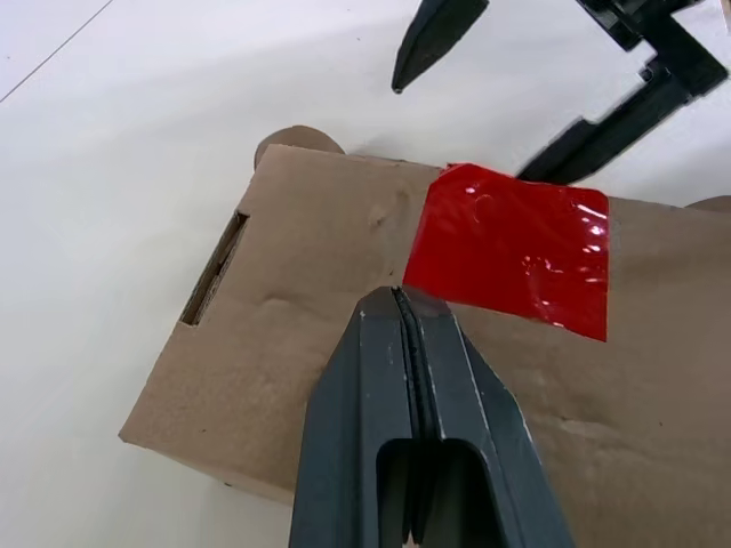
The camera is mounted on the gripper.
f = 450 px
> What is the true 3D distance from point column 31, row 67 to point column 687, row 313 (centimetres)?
Roughly 39.0 centimetres.
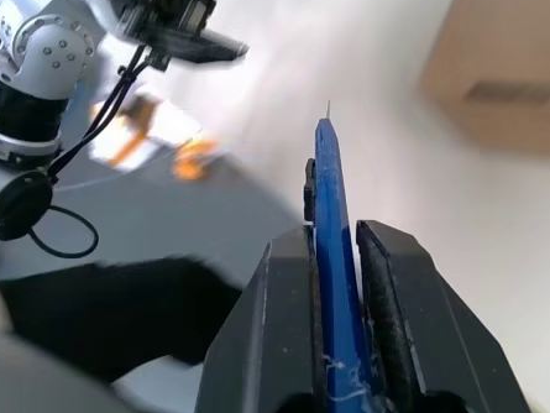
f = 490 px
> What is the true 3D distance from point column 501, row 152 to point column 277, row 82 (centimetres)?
Roughly 21.3 centimetres.
